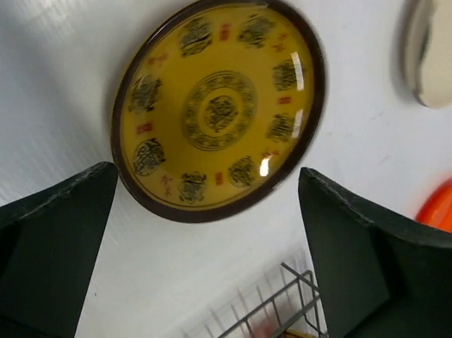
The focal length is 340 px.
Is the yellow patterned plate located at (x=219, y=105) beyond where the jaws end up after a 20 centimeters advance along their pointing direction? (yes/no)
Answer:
no
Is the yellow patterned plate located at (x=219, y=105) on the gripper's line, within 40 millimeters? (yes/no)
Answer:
yes
